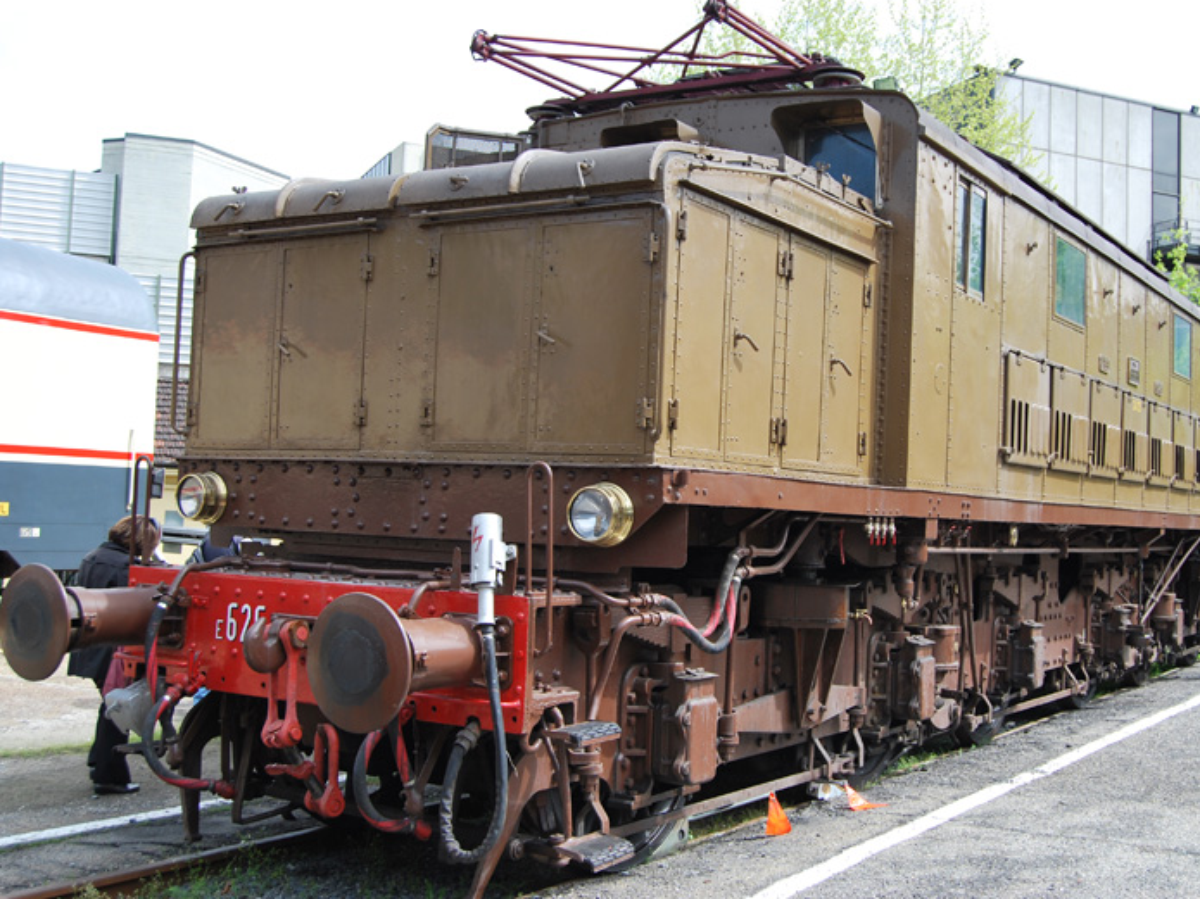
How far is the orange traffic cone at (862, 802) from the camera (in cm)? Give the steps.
Edges: (843, 784), (885, 807)
Actual size ≈ 27.5 cm
Apparent size = √((885 - 843)² + (807 - 784)²) = 48 px
Focal length ≈ 1180 px
Distance from the camera = focal length × actual size / apparent size = 1180 × 27.5 / 48 = 676.0 cm
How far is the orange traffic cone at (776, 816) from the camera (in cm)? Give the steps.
Edges: (774, 791), (774, 836)
Actual size ≈ 23.3 cm
Apparent size = 836 - 791 = 45 px
Distance from the camera = focal length × actual size / apparent size = 1180 × 23.3 / 45 = 611.0 cm
